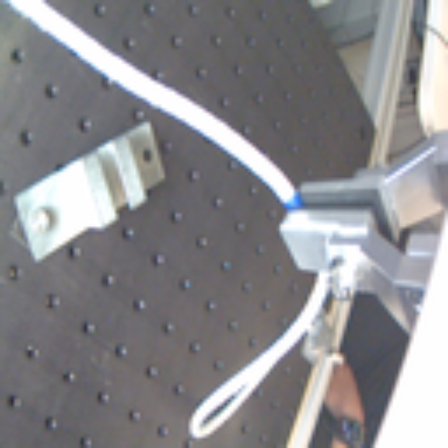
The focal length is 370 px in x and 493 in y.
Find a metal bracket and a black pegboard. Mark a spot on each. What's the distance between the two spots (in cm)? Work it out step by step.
Metal bracket: pixel (89, 194), depth ~ 18.3 cm
Black pegboard: pixel (113, 341), depth ~ 21.7 cm
Difference across the image ~ 6.6 cm
Depth difference = 21.7 - 18.3 = 3.4 cm
Distance = sqrt(difference across the image**2 + depth difference**2) = sqrt(6.6**2 + 3.4**2) = 7.4 cm
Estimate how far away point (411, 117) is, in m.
0.998
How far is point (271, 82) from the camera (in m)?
0.294
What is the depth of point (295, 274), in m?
0.316
